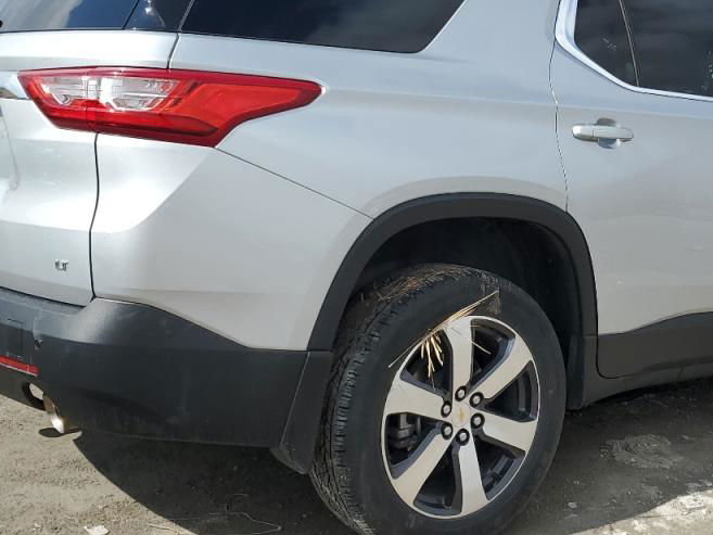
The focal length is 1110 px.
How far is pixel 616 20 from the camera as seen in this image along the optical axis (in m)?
3.56

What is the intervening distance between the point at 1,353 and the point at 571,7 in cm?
195

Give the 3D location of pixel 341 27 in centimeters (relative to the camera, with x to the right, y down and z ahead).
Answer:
(-4, -64, 294)

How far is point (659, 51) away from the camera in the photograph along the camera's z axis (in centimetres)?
364

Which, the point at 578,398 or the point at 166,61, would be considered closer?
the point at 166,61

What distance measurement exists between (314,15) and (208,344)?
0.90 metres

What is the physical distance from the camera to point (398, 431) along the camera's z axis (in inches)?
125

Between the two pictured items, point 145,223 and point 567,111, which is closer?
point 145,223

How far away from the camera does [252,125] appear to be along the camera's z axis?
272 centimetres

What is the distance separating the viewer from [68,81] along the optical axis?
2.78 m

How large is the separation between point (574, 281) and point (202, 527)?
1380 millimetres

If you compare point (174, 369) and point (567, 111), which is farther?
point (567, 111)

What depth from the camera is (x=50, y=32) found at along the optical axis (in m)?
2.98

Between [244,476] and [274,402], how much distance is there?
1101 millimetres

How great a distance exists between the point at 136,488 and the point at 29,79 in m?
1.51

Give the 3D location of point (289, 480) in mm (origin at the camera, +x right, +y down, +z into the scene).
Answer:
(-226, 728, 3847)

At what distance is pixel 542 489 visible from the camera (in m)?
3.75

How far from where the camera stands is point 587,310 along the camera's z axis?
11.2ft

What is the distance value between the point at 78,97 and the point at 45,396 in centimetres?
77

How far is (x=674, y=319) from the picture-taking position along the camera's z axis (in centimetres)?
363

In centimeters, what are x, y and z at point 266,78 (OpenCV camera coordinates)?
(-22, -47, 275)
